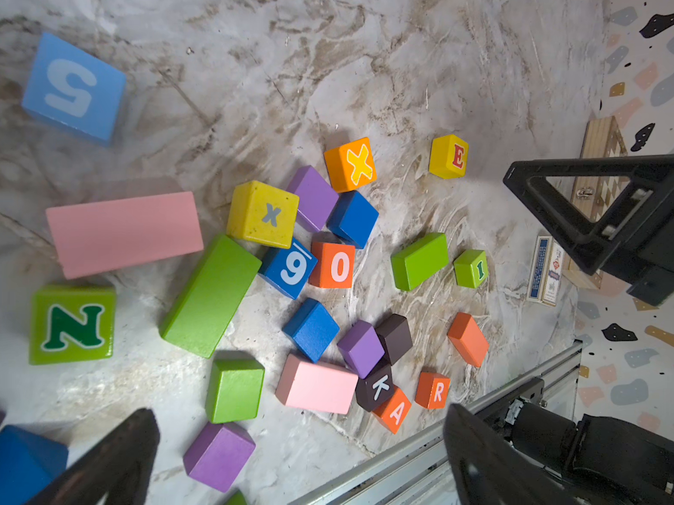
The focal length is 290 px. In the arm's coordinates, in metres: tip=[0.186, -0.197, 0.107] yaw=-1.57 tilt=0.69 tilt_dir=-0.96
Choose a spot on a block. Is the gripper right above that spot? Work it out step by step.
Block: at (73, 91)
Where the gripper would land: (218, 338)
Error right in the picture ≈ -0.058 m
Error up in the picture ≈ 0.112 m
Picture right, in the arm's axes = (cos(yaw), sin(yaw)) = (cos(-1.57), sin(-1.57)) = (0.001, -1.000)
Picture up, in the arm's axes = (-sin(yaw), cos(yaw)) = (1.000, 0.001)
Move = error right * picture right + error up * picture up = -0.058 * (0.001, -1.000) + 0.112 * (1.000, 0.001) = (0.112, 0.058) m
Goal = tip + move = (0.186, -0.197) + (0.112, 0.058) = (0.298, -0.139) m
Distance to move = sqrt(0.112^2 + 0.058^2) = 0.126 m
Lined up (within 0.02 m)? 0.126 >= 0.02, so no
